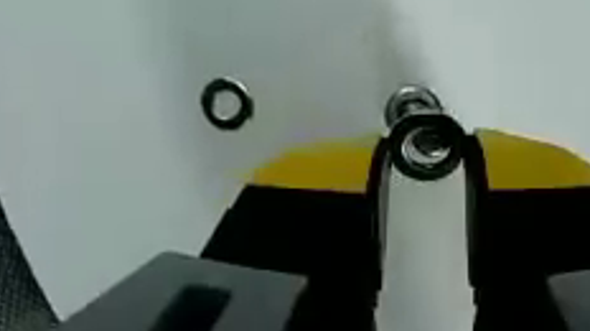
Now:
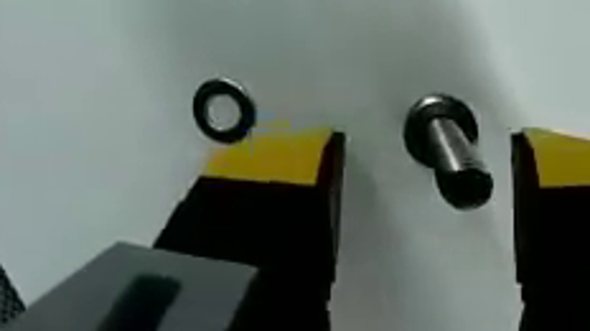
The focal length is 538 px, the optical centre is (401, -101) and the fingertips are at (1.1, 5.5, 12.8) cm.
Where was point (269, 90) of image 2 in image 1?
[264, 88]
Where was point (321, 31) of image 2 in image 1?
[312, 44]
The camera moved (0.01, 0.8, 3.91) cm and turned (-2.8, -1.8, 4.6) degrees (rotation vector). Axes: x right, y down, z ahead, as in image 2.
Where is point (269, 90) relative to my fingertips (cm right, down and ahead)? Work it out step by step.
Same point in image 1: (264, 88)
Lens distortion: noticeable, but triangulation still works here
Without the rotation = (264, 88) rotated by (2.8, 1.8, -4.6) degrees = (298, 67)
Shift in x = 298 - 269 = 29 px
Pixels from centre = 298 - 401 = -103 px
Depth = (focal length * move right - pixels from centre * move ahead) / shift = (538 * 0.01 - (-103) * 3.91) / 29 = (5.38 - (-402.73)) / 29 = 408.11 / 29 = 14.1 cm
Right of the camera ~ -3.7 cm
Down from the camera ~ 5.4 cm
Offset = (right, down, depth) - fingertips = (-3.7, 5.4, 14.1) - (1.1, 5.5, 12.8) = (-4.8, -0.1, 1.3) cm
Is that point where the fingertips would close? maybe
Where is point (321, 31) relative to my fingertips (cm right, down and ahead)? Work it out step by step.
Same point in image 1: (312, 44)
Lens distortion: too large to triangulate
Estimated depth ~ 14.9 cm
Right of the camera ~ -2.3 cm
Down from the camera ~ 3.8 cm
Offset = (right, down, depth) - fingertips = (-2.3, 3.8, 14.9) - (1.1, 5.5, 12.8) = (-3.4, -1.7, 2.1) cm
Is that point where the fingertips would close? no
